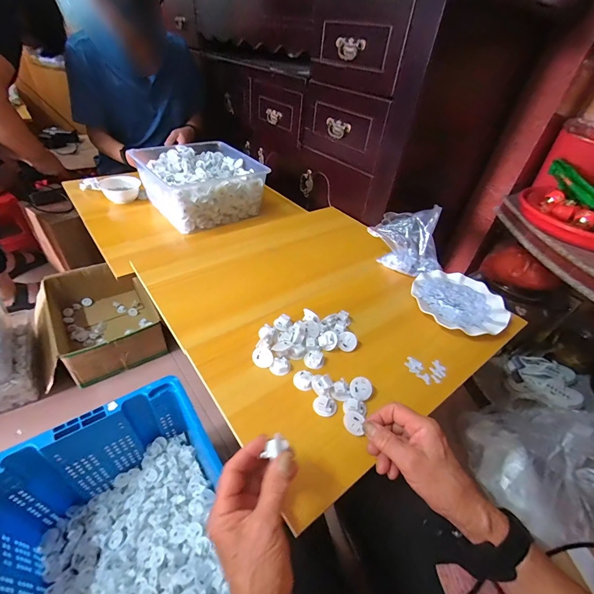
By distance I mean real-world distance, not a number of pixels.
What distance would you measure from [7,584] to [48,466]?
0.183 metres

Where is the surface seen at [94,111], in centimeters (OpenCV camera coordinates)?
(-75.9, -69.4, 115.9)

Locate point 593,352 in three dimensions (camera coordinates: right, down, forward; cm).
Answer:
(105.1, 19.7, 109.5)

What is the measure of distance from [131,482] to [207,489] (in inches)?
8.81

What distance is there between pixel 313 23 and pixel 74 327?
1.295 m

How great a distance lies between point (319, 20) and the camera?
0.803 m

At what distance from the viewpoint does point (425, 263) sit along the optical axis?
722 mm

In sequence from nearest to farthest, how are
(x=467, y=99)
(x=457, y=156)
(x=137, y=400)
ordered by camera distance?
(x=137, y=400)
(x=467, y=99)
(x=457, y=156)

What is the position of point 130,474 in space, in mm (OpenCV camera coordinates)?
(-419, 446, 779)

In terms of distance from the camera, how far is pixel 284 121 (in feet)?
3.548

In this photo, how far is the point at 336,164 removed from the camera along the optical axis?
36.31 inches

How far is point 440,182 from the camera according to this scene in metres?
1.160

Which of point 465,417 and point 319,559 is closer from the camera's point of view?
point 319,559

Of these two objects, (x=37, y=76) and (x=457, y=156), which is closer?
(x=457, y=156)

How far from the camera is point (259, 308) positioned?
586mm

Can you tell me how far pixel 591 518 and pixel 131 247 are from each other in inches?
51.20

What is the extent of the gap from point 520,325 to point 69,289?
1.471 m

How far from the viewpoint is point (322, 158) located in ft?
3.110

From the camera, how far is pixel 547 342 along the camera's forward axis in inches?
47.37

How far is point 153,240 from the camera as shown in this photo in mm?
819

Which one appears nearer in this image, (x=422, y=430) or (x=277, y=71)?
(x=422, y=430)

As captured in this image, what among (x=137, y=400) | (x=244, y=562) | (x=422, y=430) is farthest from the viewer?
(x=137, y=400)

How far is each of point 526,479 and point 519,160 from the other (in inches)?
38.15
